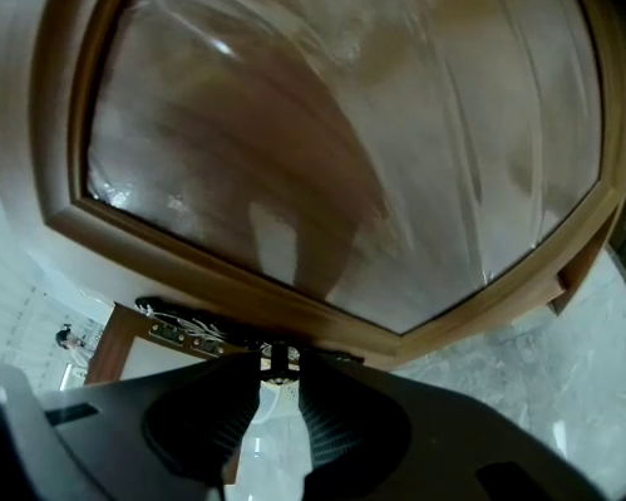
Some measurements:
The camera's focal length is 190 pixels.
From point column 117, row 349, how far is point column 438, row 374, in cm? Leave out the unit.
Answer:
67.3
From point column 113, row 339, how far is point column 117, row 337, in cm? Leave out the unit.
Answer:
0.7
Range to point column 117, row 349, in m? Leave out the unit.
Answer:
0.174
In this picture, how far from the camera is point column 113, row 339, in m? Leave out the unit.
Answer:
0.176
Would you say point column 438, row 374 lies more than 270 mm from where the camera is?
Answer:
yes
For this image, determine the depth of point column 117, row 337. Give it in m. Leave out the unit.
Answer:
0.182
